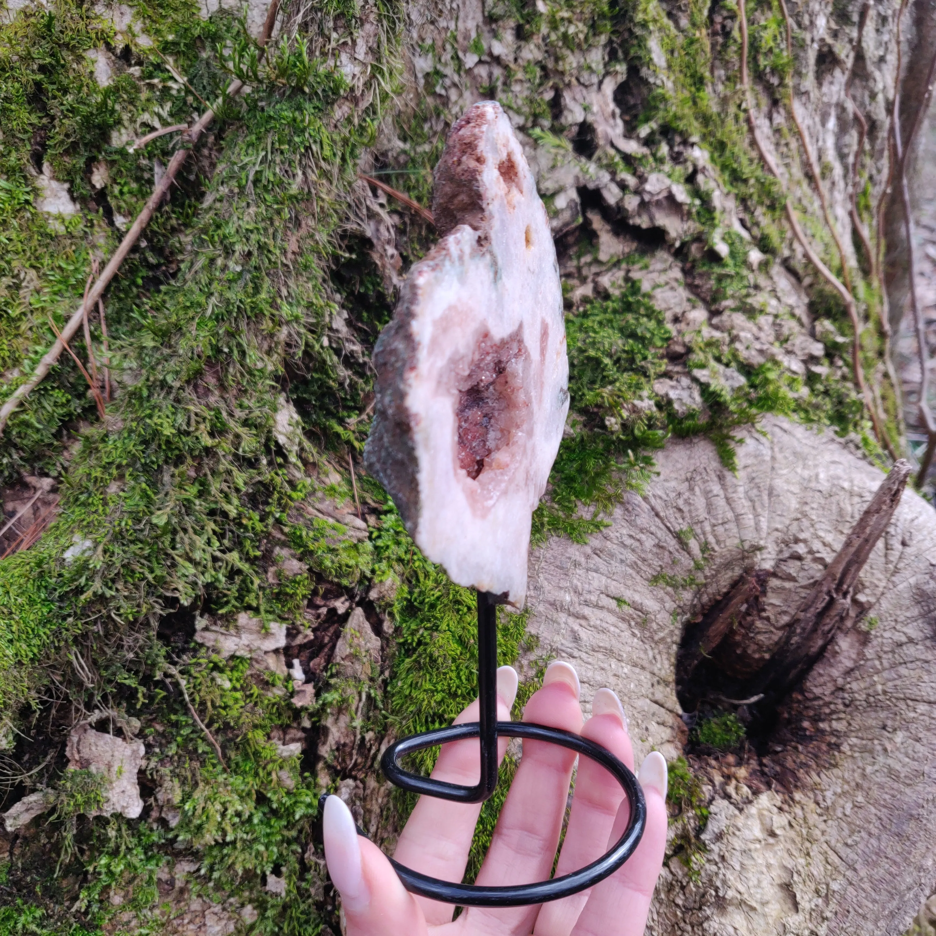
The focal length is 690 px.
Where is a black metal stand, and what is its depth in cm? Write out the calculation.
Location: (488, 785)
Edges: (479, 591), (552, 898)
Apparent size = √((552 - 479)² + (898 - 591)²) = 316 px
Real size ≈ 9.5 cm
Depth = focal length × real size / apparent size = 690 × 9.5 / 316 = 20.7 cm
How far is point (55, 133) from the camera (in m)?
0.277
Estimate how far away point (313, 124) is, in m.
0.266
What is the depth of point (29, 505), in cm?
26.2
